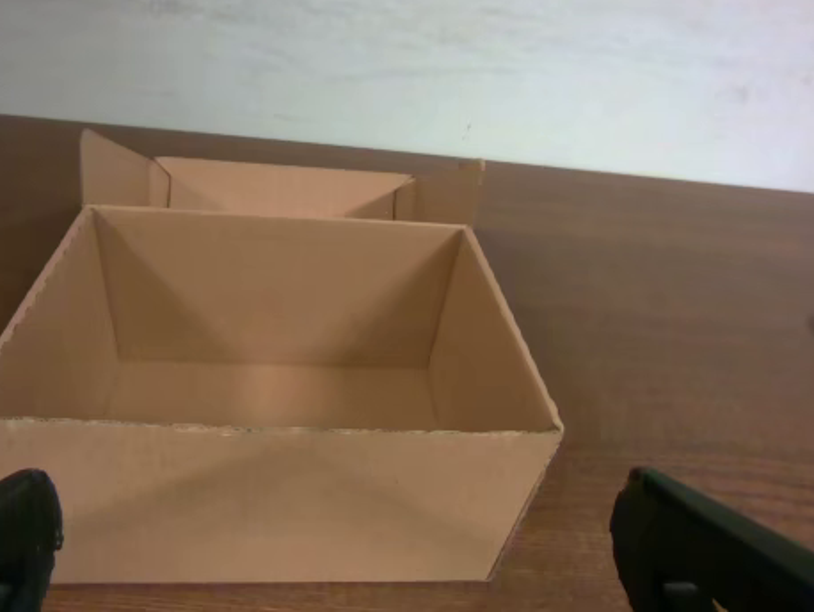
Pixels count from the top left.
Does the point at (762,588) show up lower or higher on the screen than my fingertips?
lower
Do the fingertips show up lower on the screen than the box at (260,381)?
yes
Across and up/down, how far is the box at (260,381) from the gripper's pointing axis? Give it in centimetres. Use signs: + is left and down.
4.9, 11.9
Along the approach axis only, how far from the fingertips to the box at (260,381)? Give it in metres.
0.204
